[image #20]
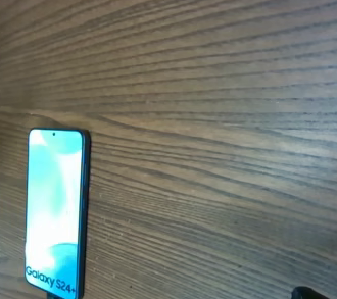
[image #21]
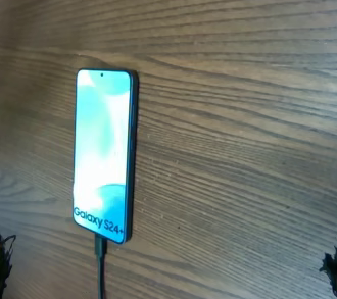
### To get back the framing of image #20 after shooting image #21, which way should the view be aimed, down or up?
Up

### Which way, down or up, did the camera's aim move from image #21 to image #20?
Up

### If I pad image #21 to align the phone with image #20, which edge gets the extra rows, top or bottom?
Top

